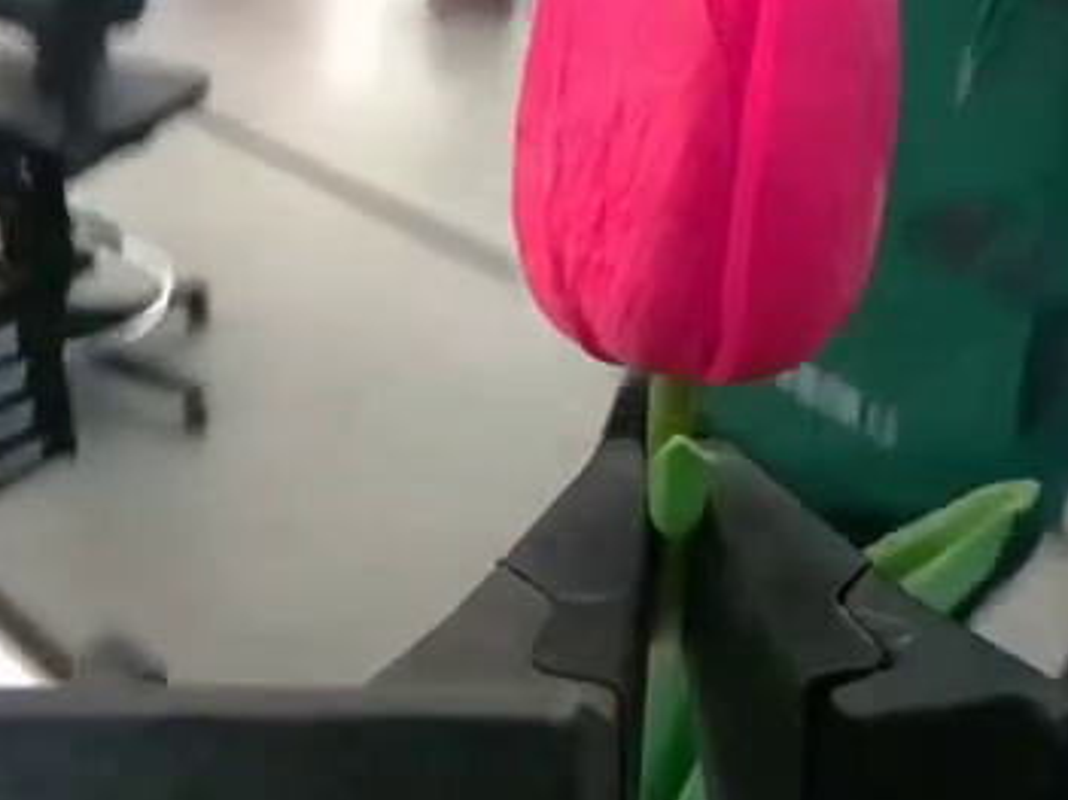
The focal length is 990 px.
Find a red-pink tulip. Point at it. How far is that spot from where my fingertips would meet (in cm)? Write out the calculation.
Where the fingertips would meet: at (657, 483), depth ≈ 11.0 cm
Red-pink tulip: at (716, 41), depth ≈ 7.8 cm
Ahead = object depth - fingertip depth = 7.8 - 11.0 = -3.2 cm
Right of the fingertips ≈ 0.2 cm
Down from the fingertips ≈ -4.1 cm
Straight-line distance = √(ahead² + right² + down²) = √((-3.2)² + 0.2² + (-4.1)²) = 5.2 cm
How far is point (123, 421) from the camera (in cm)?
206.7
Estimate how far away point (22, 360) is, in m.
0.879
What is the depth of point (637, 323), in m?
0.085
